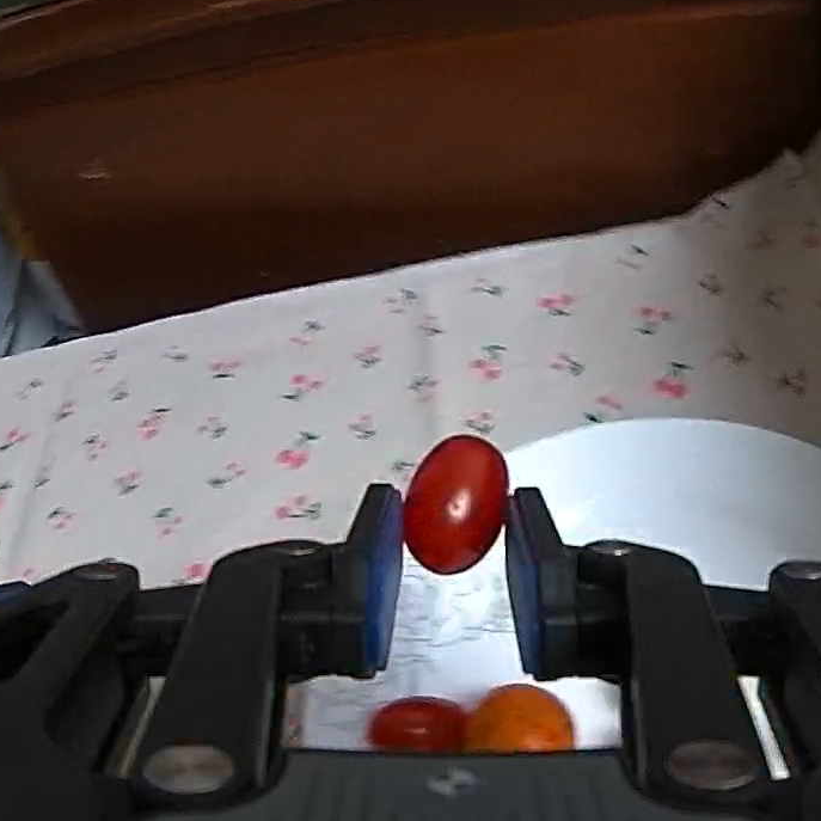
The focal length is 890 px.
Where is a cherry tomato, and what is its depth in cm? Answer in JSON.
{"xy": [453, 502], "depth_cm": 14.1}
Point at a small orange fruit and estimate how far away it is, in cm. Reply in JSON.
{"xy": [520, 718], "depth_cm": 22.5}
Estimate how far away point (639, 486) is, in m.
0.301
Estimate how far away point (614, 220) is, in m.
0.430
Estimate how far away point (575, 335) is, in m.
0.375
